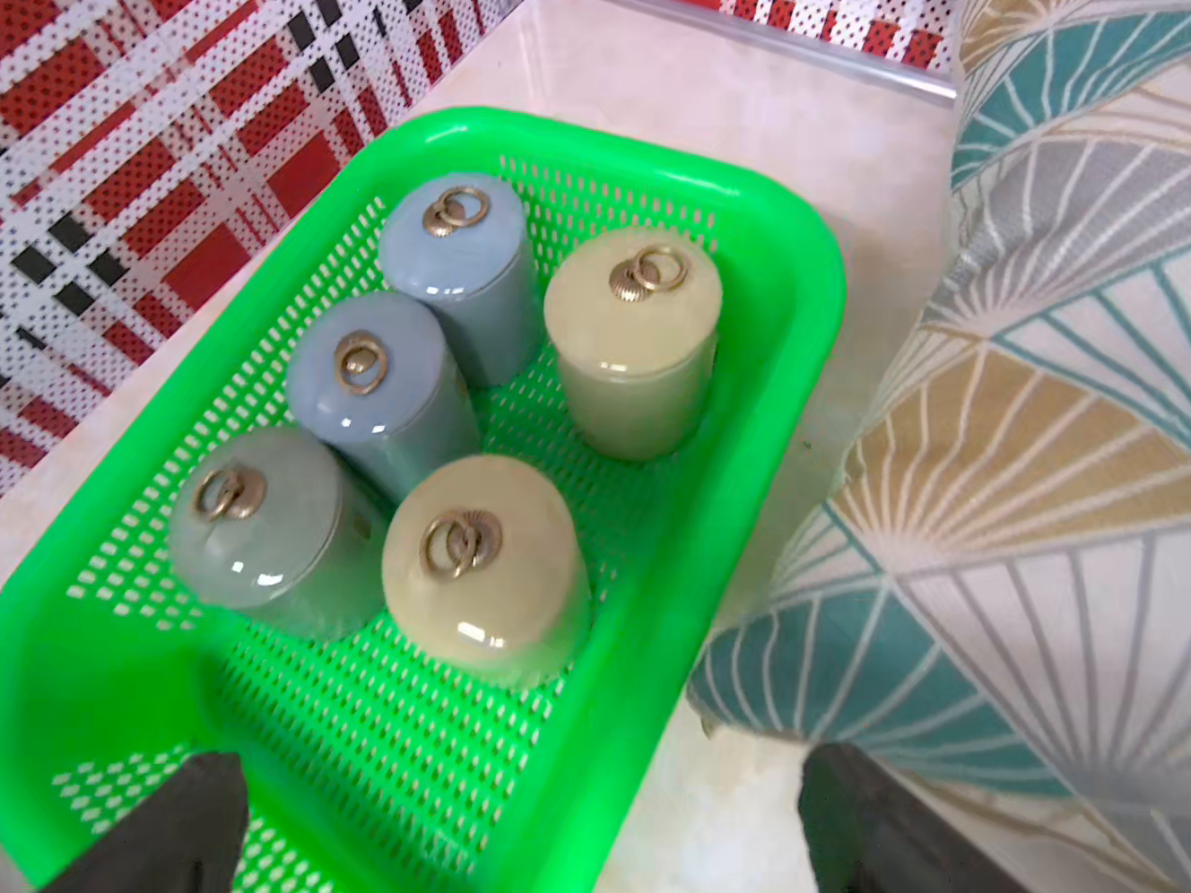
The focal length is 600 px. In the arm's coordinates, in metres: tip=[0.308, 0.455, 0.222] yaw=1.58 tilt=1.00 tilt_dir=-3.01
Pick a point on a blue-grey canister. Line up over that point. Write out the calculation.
Blue-grey canister: at (376, 382)
Where the gripper would land: (579, 814)
Error right in the picture: about -0.084 m
Error up in the picture: about 0.160 m
Picture right, in the arm's axes = (cos(yaw), sin(yaw)) = (cos(1.58), sin(1.58)) = (-0.009, 1.000)
Picture up, in the arm's axes = (-sin(yaw), cos(yaw)) = (-1.000, -0.009)
Move = error right * picture right + error up * picture up = -0.084 * (-0.009, 1.000) + 0.160 * (-1.000, -0.009) = (-0.159, -0.085) m
Target = tip + move = (0.308, 0.455) + (-0.159, -0.085) = (0.149, 0.370) m
Length of the move = sqrt((-0.159)^2 + (-0.085)^2) = 0.180 m
Lined up already (within 0.02 m)? 0.180 >= 0.02, so no
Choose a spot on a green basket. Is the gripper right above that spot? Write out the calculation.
Green basket: at (441, 793)
Where the gripper would land: (579, 814)
Error right in the picture: about -0.073 m
Error up in the picture: about 0.010 m
Picture right, in the arm's axes = (cos(yaw), sin(yaw)) = (cos(1.58), sin(1.58)) = (-0.009, 1.000)
Picture up, in the arm's axes = (-sin(yaw), cos(yaw)) = (-1.000, -0.009)
Move = error right * picture right + error up * picture up = -0.073 * (-0.009, 1.000) + 0.010 * (-1.000, -0.009) = (-0.009, -0.073) m
Target = tip + move = (0.308, 0.455) + (-0.009, -0.073) = (0.299, 0.382) m
Length of the move = sqrt((-0.009)^2 + (-0.073)^2) = 0.074 m
Lined up (within 0.02 m)? 0.074 >= 0.02, so no
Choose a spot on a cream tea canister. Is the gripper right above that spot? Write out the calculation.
Cream tea canister: at (632, 296)
Where the gripper would land: (579, 814)
Error right in the picture: about 0.035 m
Error up in the picture: about 0.184 m
Picture right, in the arm's axes = (cos(yaw), sin(yaw)) = (cos(1.58), sin(1.58)) = (-0.009, 1.000)
Picture up, in the arm's axes = (-sin(yaw), cos(yaw)) = (-1.000, -0.009)
Move = error right * picture right + error up * picture up = 0.035 * (-0.009, 1.000) + 0.184 * (-1.000, -0.009) = (-0.184, 0.033) m
Target = tip + move = (0.308, 0.455) + (-0.184, 0.033) = (0.124, 0.488) m
Length of the move = sqrt((-0.184)^2 + 0.033^2) = 0.187 m
Lined up (within 0.02 m)? 0.187 >= 0.02, so no
